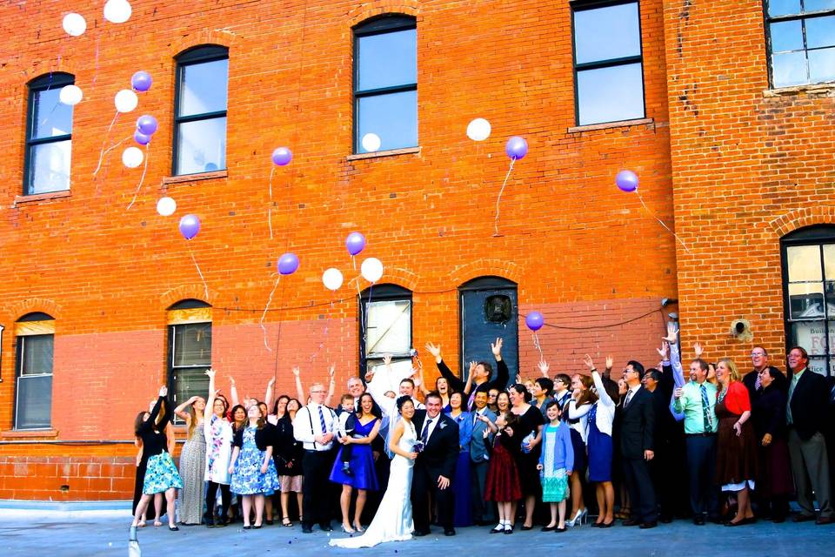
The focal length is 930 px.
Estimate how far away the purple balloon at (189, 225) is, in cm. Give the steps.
Endpoints: (189, 214), (189, 240)
Actual size ~ 38.6 cm
Size in pixels = 240 - 214 = 26 px
Distance = focal length * actual size / size in pixels = 930 * 38.6 / 26 = 1380.7 cm
